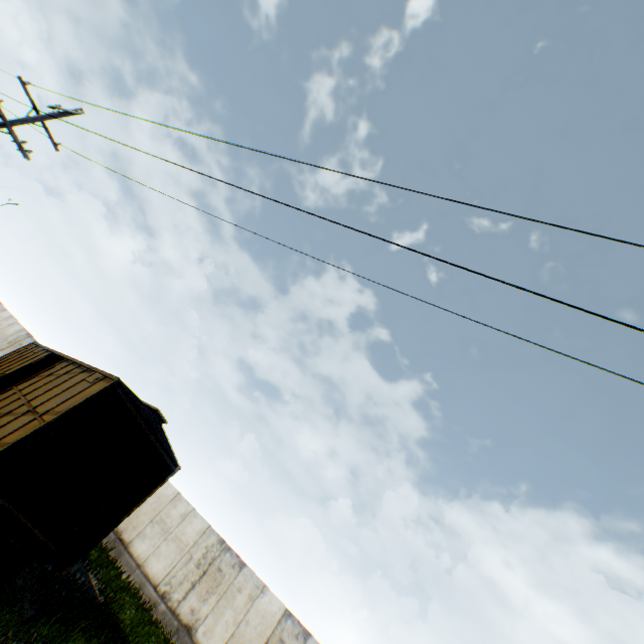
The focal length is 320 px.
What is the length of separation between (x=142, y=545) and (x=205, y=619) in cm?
434

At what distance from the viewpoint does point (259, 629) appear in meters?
12.8

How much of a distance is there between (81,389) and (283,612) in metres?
12.1

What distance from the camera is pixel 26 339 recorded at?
2406 centimetres

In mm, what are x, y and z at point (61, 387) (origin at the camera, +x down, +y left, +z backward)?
(1850, 7302, -9039)

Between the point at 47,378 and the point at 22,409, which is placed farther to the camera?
the point at 47,378

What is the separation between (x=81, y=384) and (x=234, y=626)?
11669 mm

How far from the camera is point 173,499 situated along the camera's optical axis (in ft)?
53.2

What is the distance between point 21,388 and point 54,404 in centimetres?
340

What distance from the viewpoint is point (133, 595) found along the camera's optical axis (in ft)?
42.2

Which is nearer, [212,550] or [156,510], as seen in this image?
[212,550]

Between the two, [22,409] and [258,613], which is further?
[258,613]

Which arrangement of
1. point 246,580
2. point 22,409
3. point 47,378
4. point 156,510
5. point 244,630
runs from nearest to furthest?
point 22,409
point 47,378
point 244,630
point 246,580
point 156,510

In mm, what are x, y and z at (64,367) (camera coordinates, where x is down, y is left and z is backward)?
(1519, 8527, -10680)

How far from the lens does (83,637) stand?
7801 millimetres

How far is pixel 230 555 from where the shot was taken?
14.5 meters

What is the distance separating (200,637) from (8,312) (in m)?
28.1

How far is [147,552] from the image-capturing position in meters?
14.6

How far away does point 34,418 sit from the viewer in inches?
298

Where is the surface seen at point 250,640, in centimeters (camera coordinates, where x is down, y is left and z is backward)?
(1246, 282, -1260)

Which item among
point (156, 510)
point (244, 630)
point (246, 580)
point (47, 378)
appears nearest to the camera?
point (47, 378)

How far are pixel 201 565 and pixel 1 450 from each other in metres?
11.3

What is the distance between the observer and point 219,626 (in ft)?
42.3
